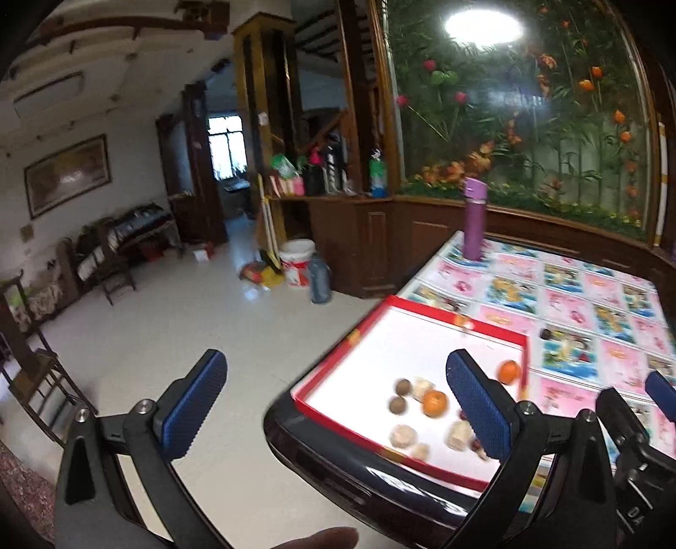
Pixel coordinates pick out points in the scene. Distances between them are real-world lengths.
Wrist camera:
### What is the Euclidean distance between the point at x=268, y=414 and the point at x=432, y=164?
Approximately 157 centimetres

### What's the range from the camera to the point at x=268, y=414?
Approximately 31 centimetres

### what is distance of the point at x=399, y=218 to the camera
Approximately 161 centimetres

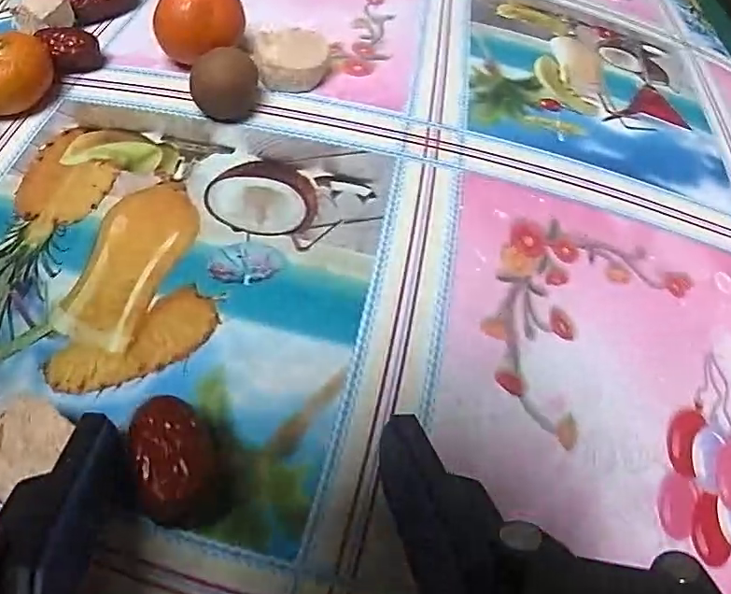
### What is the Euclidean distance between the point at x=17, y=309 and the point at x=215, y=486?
Approximately 7 centimetres

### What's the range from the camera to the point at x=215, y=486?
Approximately 12 centimetres

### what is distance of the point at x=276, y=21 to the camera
Approximately 22 centimetres

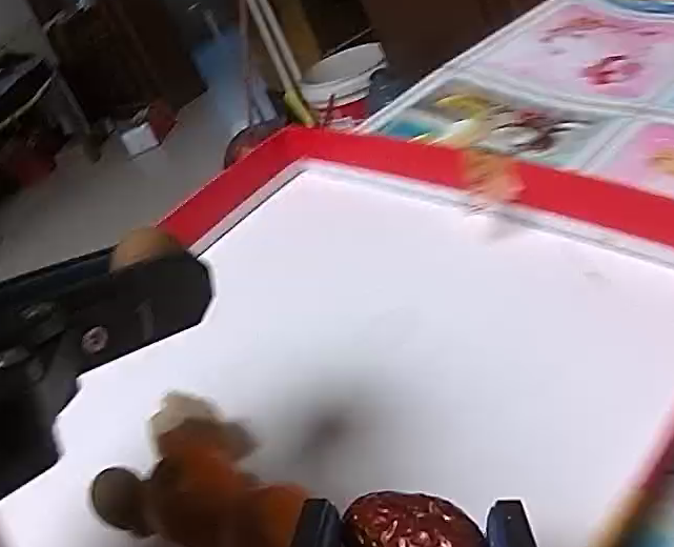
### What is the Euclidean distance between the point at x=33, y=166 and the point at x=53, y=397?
Approximately 425 centimetres

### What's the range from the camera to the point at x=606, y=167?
Approximately 29 centimetres

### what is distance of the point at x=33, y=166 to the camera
Approximately 382 centimetres

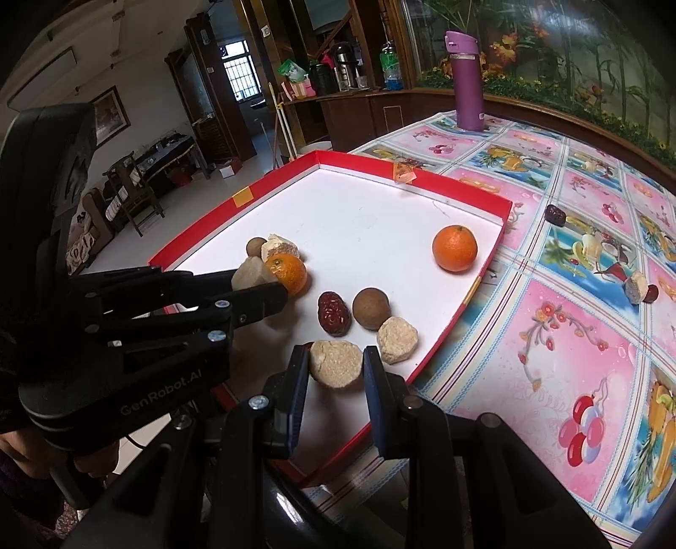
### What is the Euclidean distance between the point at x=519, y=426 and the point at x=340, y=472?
Approximately 10 centimetres

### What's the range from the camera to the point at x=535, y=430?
Approximately 9 centimetres

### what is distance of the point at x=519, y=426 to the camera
Approximately 10 centimetres

